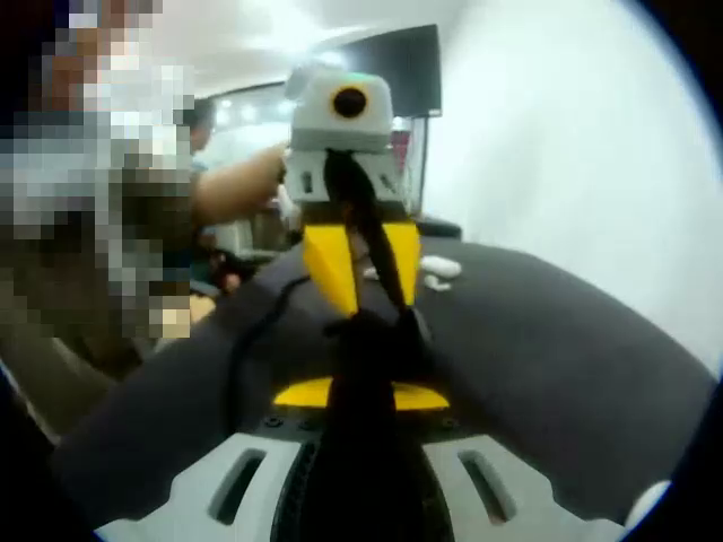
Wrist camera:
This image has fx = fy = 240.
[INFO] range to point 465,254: 52 centimetres
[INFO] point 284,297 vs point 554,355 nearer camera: Point 554,355
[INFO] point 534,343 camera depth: 17 centimetres
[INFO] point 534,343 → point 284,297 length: 24 centimetres
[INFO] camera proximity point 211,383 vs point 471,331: Point 211,383
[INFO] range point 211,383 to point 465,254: 54 centimetres
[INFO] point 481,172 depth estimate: 104 centimetres
